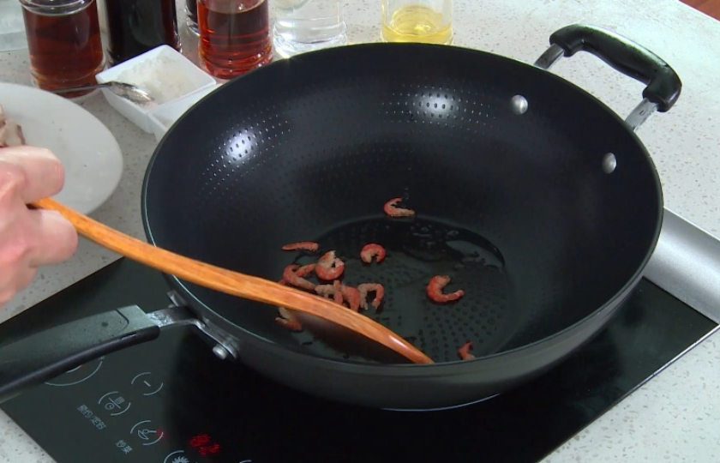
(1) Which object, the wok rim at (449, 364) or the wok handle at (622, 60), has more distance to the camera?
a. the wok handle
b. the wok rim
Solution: a. the wok handle
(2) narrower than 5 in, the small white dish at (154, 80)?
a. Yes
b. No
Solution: a. Yes
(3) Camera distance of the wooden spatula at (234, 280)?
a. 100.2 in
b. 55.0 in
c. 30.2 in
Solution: c. 30.2 in
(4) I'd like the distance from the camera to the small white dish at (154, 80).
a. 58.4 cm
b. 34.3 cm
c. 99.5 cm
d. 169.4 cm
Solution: c. 99.5 cm
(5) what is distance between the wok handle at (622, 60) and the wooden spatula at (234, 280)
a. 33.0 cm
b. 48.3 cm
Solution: a. 33.0 cm
